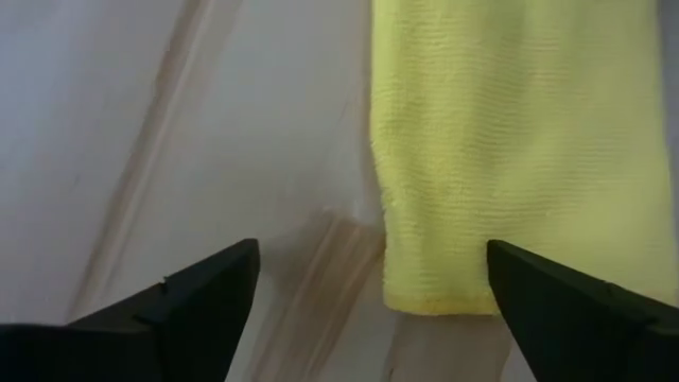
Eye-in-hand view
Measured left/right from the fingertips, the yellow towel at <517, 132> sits two inches to the right.
